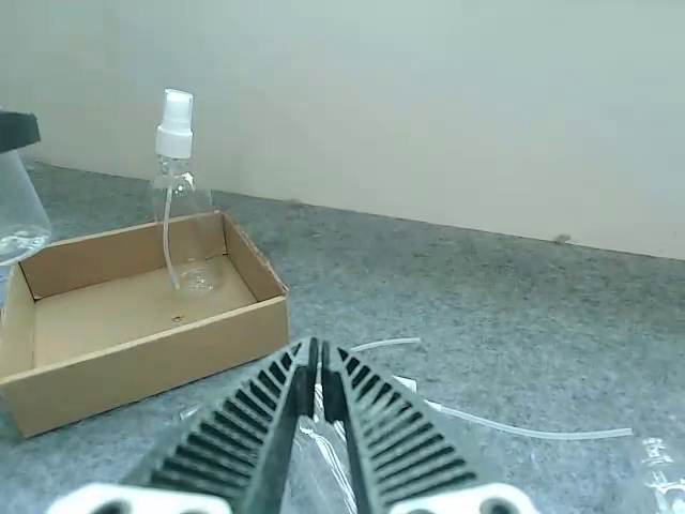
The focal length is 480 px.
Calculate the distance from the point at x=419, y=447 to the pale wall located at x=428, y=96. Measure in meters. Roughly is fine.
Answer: Around 0.38m
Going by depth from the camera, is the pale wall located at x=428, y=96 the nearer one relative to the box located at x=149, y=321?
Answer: No
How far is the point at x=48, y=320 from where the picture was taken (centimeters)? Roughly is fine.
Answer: Around 34cm
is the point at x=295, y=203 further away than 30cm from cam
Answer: Yes
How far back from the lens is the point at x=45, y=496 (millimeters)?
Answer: Around 229mm
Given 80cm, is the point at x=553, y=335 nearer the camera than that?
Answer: Yes
